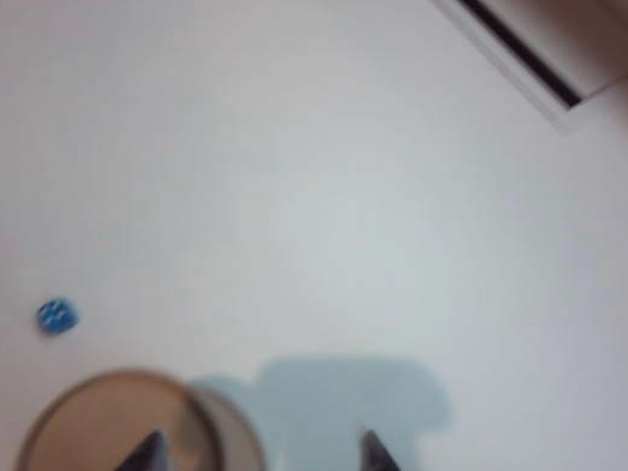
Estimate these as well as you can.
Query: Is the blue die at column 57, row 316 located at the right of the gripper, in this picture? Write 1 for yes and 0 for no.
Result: 0
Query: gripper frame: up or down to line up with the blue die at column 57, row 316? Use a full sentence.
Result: In the end effector's frame, pointing straight at the blue die at column 57, row 316 requires the gripper to move down.
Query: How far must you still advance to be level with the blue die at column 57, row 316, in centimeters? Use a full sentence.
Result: The gripper's remaining advance to be level with the blue die at column 57, row 316 is 11.3 cm.
